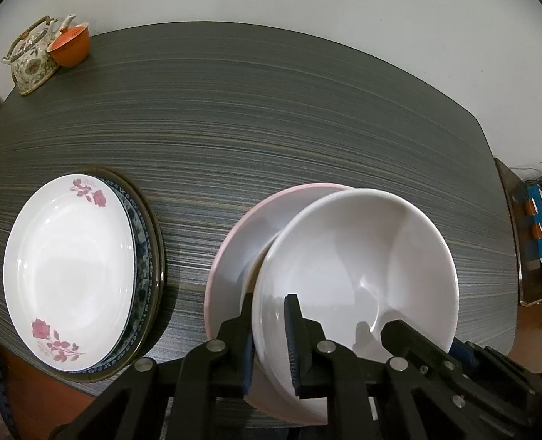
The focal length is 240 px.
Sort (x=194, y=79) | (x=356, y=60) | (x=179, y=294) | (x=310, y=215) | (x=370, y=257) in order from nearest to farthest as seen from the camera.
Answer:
(x=310, y=215) < (x=370, y=257) < (x=179, y=294) < (x=194, y=79) < (x=356, y=60)

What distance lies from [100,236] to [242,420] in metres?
0.214

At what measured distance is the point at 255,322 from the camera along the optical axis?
9.3 cm

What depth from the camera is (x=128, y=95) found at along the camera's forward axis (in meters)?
0.239

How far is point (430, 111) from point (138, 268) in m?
0.494

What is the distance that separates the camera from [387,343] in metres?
0.116

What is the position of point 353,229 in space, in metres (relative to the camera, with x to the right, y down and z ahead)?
(0.051, 0.005, 0.141)

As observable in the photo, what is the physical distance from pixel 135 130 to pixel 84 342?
8.95 inches

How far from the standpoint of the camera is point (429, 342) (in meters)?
0.089

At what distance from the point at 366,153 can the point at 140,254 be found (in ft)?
0.859

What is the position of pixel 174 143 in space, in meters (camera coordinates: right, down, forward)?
(-0.101, -0.082, 0.226)

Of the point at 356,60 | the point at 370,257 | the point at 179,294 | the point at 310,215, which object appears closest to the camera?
the point at 310,215

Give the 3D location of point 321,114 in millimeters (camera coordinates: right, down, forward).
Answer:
(62, -131, 269)

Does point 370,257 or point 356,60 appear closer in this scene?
point 370,257

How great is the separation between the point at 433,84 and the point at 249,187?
49.7cm

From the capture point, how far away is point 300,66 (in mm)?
295

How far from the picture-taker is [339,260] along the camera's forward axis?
151mm

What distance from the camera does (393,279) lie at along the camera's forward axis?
14.7 cm

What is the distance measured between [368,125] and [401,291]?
227mm

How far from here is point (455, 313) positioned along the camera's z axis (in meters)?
0.103

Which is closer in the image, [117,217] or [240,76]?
[117,217]

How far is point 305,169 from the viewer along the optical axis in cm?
24.0

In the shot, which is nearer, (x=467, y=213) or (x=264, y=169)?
(x=264, y=169)
